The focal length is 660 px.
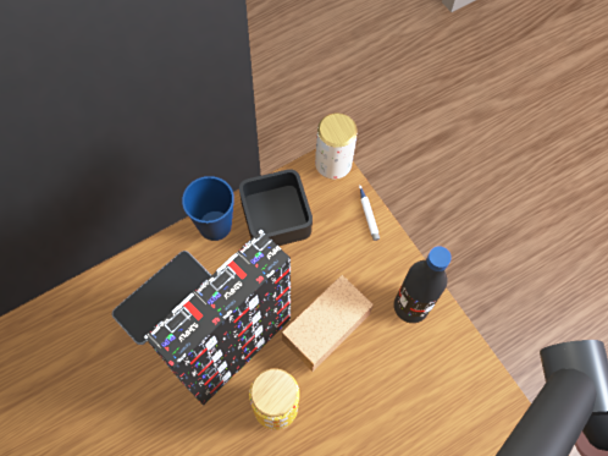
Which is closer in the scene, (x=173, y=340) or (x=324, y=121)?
(x=173, y=340)

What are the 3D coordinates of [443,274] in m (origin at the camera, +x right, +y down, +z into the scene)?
(0.199, 0.066, 0.945)

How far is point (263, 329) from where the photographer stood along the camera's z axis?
986 mm

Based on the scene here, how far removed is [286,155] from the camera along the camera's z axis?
2.065 metres

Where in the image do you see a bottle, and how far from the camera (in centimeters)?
[423,286], 95.1 centimeters

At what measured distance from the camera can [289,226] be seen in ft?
3.788

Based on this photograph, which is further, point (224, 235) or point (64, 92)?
point (64, 92)

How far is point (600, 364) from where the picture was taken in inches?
21.54

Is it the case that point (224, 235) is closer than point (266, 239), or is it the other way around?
point (266, 239)

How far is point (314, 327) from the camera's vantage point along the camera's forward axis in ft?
3.377

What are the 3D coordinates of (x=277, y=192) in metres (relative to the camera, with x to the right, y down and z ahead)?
(-0.047, -0.063, 1.180)

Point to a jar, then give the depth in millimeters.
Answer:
(275, 399), 905 millimeters

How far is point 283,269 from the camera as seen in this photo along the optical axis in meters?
0.841

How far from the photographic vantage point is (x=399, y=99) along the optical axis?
2.155m

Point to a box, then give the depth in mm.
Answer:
(226,318), 795 mm

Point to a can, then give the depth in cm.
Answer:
(335, 146), 108.6 cm

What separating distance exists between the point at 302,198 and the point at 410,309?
0.265 meters

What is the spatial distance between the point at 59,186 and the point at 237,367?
0.719m

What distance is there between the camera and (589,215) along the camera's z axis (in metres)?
2.004

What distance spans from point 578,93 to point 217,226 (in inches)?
62.42

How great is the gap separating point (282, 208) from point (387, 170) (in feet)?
3.094
